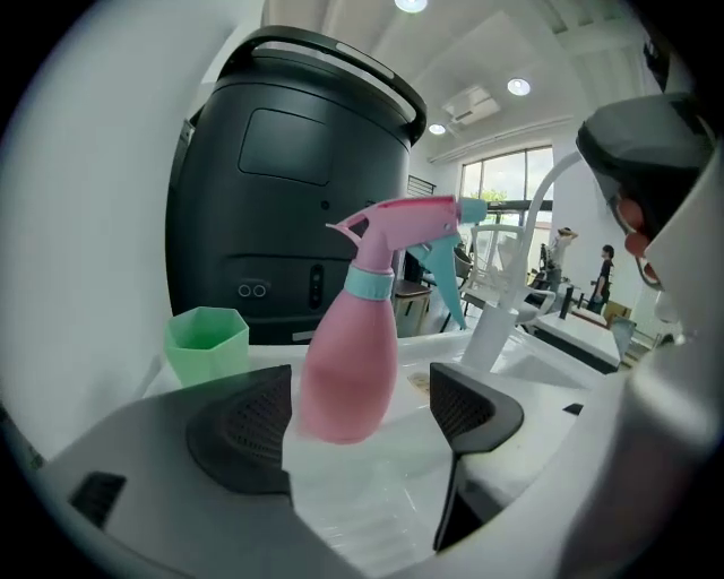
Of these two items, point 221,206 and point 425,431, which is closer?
point 425,431

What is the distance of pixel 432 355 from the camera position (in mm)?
280

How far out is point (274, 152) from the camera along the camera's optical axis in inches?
8.60

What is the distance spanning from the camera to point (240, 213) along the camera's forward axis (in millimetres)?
226

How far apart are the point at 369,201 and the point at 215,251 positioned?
30.6 centimetres

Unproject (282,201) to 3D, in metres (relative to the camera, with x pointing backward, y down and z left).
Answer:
(-0.253, -0.144, 0.137)

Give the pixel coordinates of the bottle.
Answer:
(347, 353)

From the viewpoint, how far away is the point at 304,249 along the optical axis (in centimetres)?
29.8

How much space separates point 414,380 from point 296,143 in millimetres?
425

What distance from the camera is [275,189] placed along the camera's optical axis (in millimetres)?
240

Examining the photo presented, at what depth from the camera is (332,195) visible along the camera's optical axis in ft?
0.963

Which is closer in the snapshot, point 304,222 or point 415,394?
point 415,394

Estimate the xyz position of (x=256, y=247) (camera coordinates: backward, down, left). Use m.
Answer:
(-0.254, -0.068, 0.180)

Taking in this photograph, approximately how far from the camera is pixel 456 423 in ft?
0.195

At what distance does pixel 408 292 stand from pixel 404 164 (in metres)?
0.729

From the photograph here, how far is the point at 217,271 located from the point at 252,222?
0.102 m

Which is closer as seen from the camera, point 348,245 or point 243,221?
point 243,221

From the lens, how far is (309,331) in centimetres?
34.8
